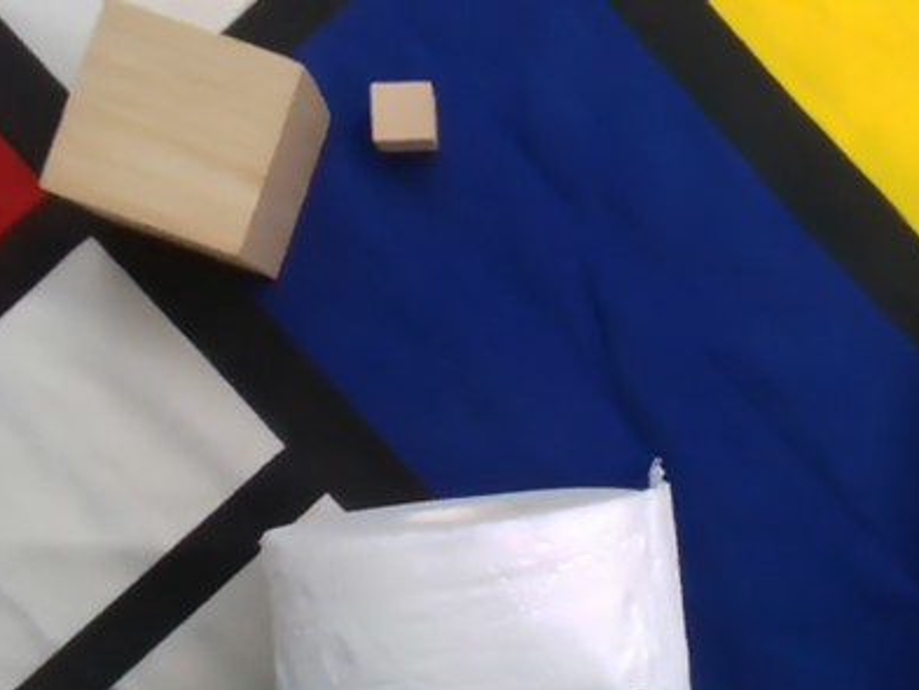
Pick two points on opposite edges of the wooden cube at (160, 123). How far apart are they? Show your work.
Physical span ≈ 7.5 cm
Edge pixels: (70, 90), (309, 178)
Span in the image = √((309 − 70)² + (178 − 90)²) = 255 px
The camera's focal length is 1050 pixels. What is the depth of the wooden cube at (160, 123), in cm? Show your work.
Distance from the camera = focal length × physical span ÷ span in the image = 1050 × 7.5 ÷ 255 = 30.9 cm
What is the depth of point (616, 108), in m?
0.364
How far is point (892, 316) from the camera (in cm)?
36.4
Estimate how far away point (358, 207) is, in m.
0.363
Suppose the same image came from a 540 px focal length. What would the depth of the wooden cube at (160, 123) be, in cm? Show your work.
Distance from the camera = focal length × physical span ÷ span in the image = 540 × 7.5 ÷ 255 = 15.9 cm
